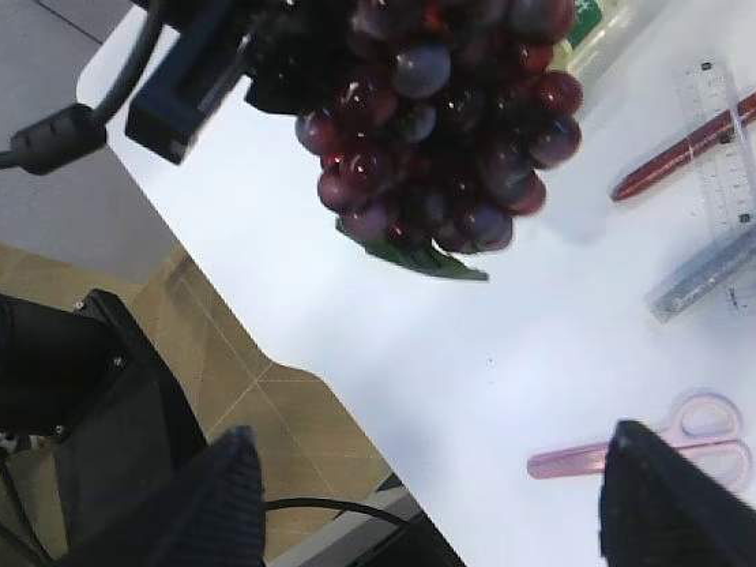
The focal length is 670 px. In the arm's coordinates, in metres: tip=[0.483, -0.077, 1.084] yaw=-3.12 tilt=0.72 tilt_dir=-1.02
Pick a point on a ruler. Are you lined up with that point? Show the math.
Ruler: at (732, 179)
Spot straight below the gripper: (627, 426)
Gap right in the image ≈ 0.068 m
Gap up in the image ≈ 0.143 m
Image right, in the arm's axes = (cos(yaw), sin(yaw)) = (cos(-3.12), sin(-3.12)) = (-1.000, -0.022)
Image up, in the arm's axes = (-sin(yaw), cos(yaw)) = (0.022, -1.000)
Move = gap right × image right + gap up × image up = 0.068 × (-1.000, -0.022) + 0.143 × (0.022, -1.000) = (-0.065, -0.144) m
Goal = tip + move = (0.483, -0.077) + (-0.065, -0.144) = (0.418, -0.221) m
Distance to move = √((-0.065)² + (-0.144)²) = 0.158 m
Lined up (within 0.02 m)? 0.158 ≥ 0.02, so no
